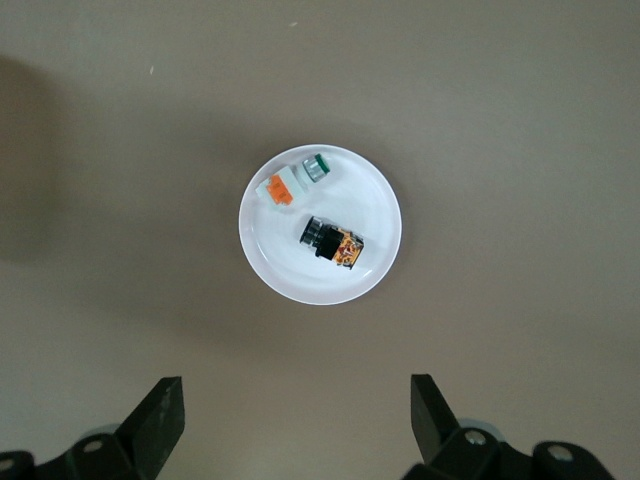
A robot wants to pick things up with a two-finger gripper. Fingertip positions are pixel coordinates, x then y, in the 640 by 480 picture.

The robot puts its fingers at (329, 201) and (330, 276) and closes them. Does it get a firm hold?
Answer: Yes

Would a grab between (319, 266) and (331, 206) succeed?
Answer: Yes

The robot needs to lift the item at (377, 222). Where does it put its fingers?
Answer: [[297, 256], [320, 195]]

